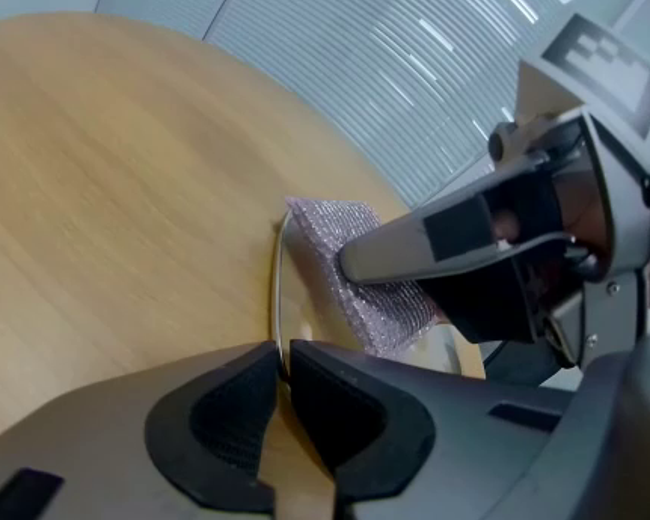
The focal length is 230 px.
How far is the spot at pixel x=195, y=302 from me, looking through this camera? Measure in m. about 0.10 m
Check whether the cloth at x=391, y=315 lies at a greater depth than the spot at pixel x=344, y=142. no
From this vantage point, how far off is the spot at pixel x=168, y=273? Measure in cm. about 10 cm
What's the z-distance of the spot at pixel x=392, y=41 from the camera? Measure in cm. about 51 cm
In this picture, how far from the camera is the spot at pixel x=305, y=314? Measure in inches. about 6 in
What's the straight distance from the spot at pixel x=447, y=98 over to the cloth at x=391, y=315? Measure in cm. about 74 cm
